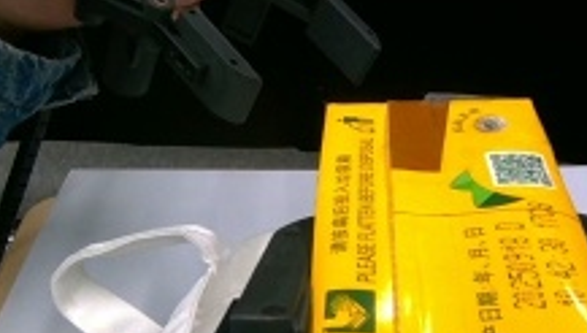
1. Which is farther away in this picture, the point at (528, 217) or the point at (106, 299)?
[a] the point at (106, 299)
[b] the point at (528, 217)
[a] the point at (106, 299)
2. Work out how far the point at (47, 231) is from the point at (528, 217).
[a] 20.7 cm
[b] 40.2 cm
[b] 40.2 cm
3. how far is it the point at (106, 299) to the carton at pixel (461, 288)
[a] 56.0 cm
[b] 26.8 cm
[b] 26.8 cm
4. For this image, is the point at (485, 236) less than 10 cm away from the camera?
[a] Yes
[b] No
[a] Yes
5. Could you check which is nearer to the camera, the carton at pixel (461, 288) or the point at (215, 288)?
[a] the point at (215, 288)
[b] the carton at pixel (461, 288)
[b] the carton at pixel (461, 288)
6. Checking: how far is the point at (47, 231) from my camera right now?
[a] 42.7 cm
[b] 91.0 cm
[a] 42.7 cm
